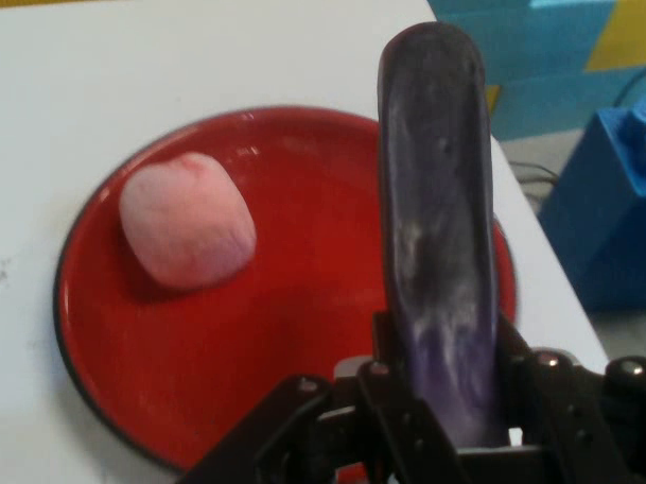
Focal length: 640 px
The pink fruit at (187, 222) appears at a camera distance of 332 mm.
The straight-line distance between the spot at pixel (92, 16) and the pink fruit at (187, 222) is 262 mm.
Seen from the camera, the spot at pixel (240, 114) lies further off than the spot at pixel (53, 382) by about 74 mm.
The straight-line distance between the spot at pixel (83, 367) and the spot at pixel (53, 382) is 38 mm.
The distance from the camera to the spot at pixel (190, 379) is 337 mm.
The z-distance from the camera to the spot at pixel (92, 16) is 503 mm.
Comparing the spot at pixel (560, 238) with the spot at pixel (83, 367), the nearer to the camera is the spot at pixel (83, 367).
